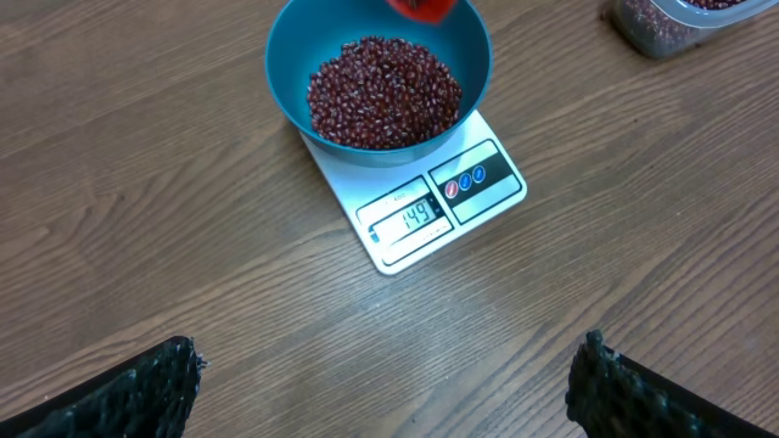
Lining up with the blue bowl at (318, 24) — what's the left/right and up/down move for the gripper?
Correction is 6.2 cm to the left and 7.4 cm up.

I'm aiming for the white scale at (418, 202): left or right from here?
My answer: right.

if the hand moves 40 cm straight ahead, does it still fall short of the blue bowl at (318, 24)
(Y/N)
N

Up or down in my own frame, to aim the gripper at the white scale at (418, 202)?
To aim directly at the white scale at (418, 202), the end effector must shift, in its own frame, down.

